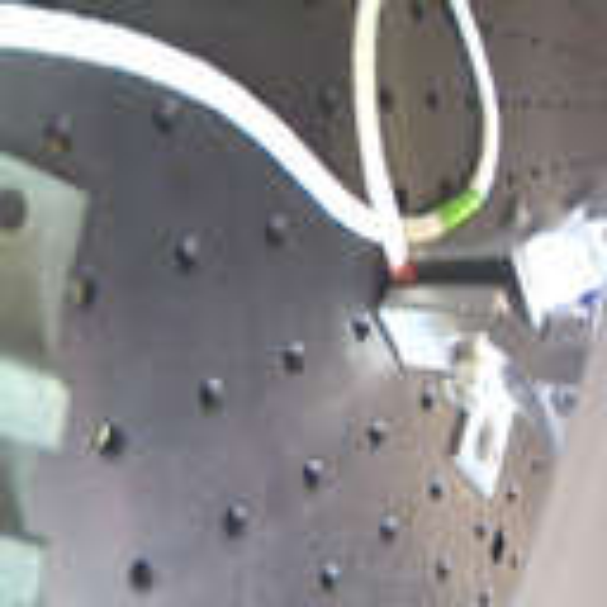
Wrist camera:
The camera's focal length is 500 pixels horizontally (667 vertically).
point (225, 362) depth value (metres) = 0.120
point (358, 424) depth value (metres) = 0.145
point (414, 26) depth value (metres) = 0.169
point (26, 68) depth value (metres) = 0.093
point (16, 173) depth value (metres) = 0.090
point (215, 538) depth value (metres) = 0.116
range to point (509, 528) (metres) = 0.196
